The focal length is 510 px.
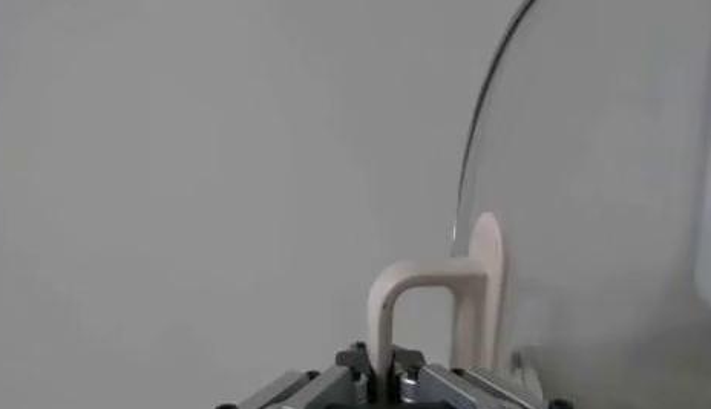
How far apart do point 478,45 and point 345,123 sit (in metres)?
0.166

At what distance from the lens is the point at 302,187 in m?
0.610

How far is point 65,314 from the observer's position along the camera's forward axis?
2.275 ft

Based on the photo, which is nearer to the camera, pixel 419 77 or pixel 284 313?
pixel 419 77

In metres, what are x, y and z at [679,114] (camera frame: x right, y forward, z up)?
(0.349, 0.548, 0.097)

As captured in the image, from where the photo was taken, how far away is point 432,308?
0.642 m

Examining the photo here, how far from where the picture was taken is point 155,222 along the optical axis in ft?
2.102

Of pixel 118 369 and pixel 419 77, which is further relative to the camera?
pixel 118 369

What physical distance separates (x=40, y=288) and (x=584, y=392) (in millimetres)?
754

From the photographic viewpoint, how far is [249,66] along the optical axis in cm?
57.4

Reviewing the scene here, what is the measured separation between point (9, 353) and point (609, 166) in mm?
853

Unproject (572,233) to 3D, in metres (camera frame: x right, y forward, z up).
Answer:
(0.256, 0.595, -0.035)

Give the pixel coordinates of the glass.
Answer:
(621,225)

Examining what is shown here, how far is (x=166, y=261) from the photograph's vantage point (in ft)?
2.152

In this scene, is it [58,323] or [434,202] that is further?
[58,323]

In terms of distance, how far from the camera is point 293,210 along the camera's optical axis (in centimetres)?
61.9

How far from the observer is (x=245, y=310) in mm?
668

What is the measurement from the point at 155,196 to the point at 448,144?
0.365m
